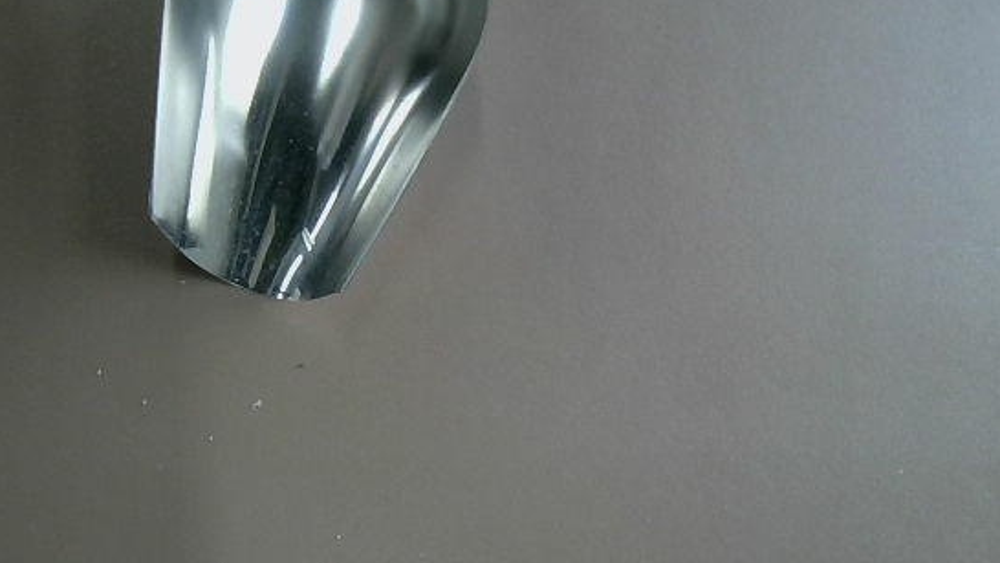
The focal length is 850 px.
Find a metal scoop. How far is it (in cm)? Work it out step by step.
Location: (306, 110)
Endpoints: (157, 107), (440, 127)
Span in pixels = sqrt((440 - 157)**2 + (127 - 107)**2) = 284 px
Actual span ~ 8.9 cm
Distance from the camera = focal length * actual span / span in pixels = 850 * 8.9 / 284 = 26.6 cm
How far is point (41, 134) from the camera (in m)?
0.291
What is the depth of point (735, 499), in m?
0.321
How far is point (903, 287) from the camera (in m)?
0.319
